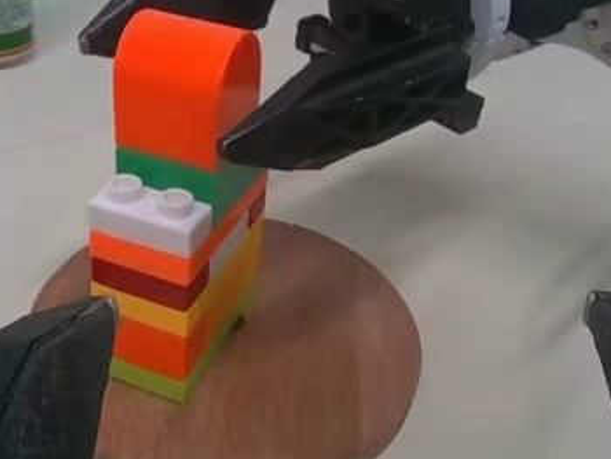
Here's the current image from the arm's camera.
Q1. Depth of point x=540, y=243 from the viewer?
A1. About 34.0 cm

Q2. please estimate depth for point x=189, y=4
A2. About 22.5 cm

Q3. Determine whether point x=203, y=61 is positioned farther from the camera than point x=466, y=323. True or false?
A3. False

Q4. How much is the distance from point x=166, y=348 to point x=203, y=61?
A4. About 8.3 cm

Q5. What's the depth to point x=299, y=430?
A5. About 21.2 cm

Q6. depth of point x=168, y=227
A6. About 17.4 cm

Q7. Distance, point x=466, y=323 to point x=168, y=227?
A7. About 15.2 cm

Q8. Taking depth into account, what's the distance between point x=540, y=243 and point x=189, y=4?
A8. About 20.7 cm

